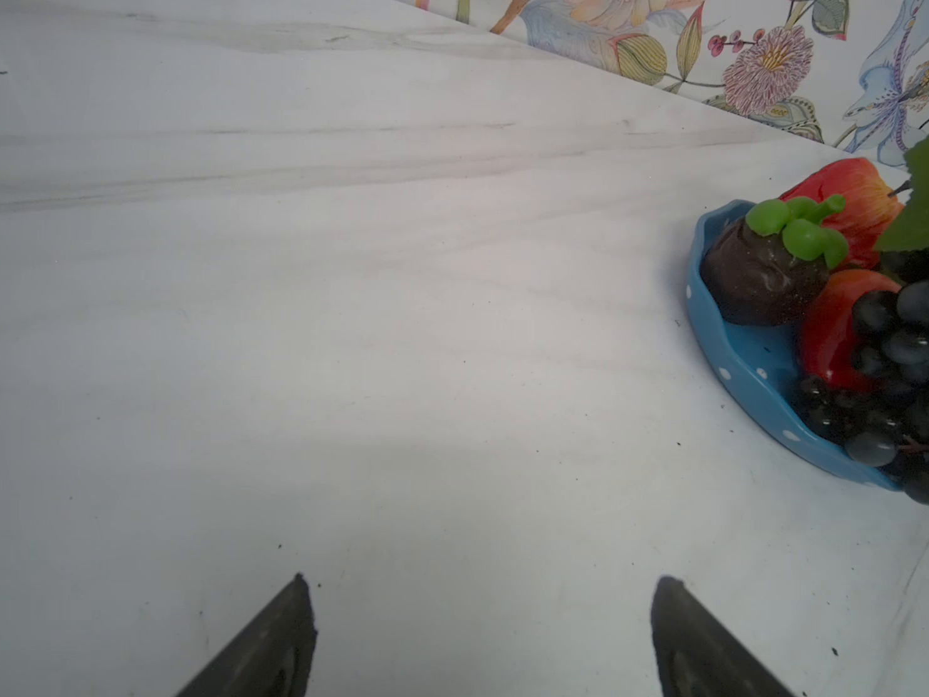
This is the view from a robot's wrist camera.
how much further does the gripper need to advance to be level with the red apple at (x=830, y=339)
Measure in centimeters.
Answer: Estimated 13.6 centimeters.
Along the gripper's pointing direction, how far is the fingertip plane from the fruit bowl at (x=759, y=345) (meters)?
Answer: Around 0.162 meters to go.
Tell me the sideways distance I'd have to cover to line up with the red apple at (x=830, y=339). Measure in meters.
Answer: My estimate is 0.178 meters to the right.
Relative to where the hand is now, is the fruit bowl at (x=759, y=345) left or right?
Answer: Right, no doubt.
